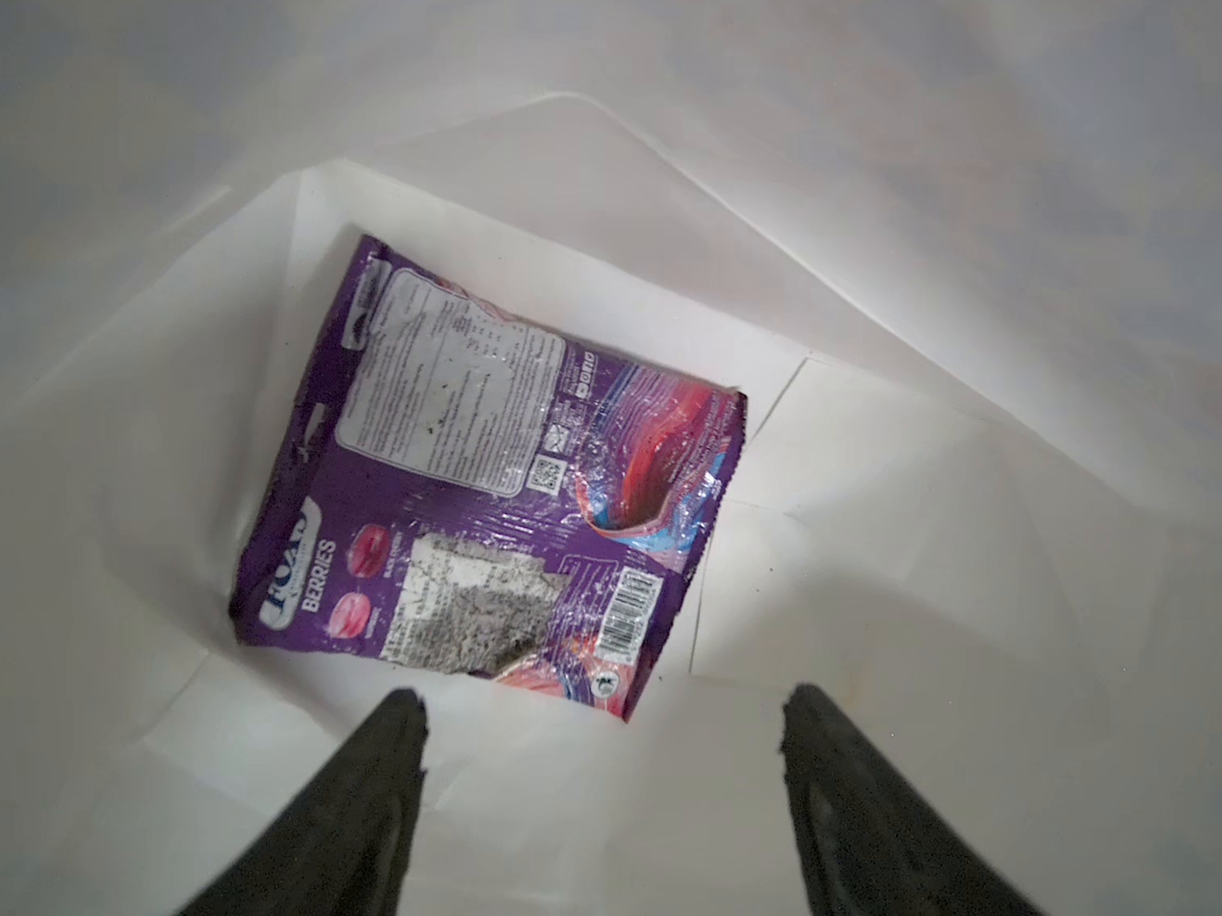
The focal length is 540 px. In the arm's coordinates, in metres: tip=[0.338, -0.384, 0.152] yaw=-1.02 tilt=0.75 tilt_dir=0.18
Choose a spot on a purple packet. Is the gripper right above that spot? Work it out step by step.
Purple packet: pixel (502, 476)
Going straight down, the gripper lands at: (494, 627)
Gap right in the image ≈ 0.000 m
Gap up in the image ≈ 0.053 m
Image right, in the arm's axes = (cos(yaw), sin(yaw)) = (cos(-1.02), sin(-1.02)) = (0.523, -0.852)
Image up, in the arm's axes = (-sin(yaw), cos(yaw)) = (0.852, 0.523)
Move = gap right × image right + gap up × image up = 0.000 × (0.523, -0.852) + 0.053 × (0.852, 0.523) = (0.045, 0.028) m
Target = tip + move = (0.338, -0.384) + (0.045, 0.028) = (0.383, -0.356) m
Length of the move = √(0.045² + 0.028²) = 0.053 m
Lined up (within 0.02 m)? 0.053 ≥ 0.02, so no
